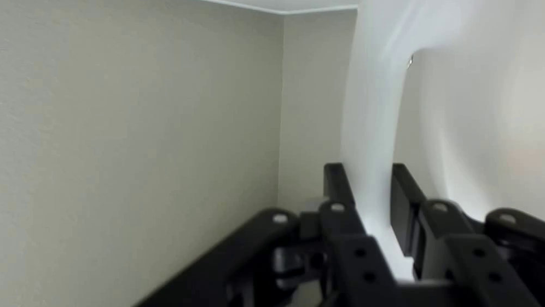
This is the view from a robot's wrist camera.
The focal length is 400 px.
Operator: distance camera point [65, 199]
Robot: About 0.923 m
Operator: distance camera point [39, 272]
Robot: About 0.914 m
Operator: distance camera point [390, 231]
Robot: About 0.160 m
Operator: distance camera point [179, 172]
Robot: About 1.143 m
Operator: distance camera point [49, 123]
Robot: About 0.866 m
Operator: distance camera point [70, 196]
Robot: About 0.927 m
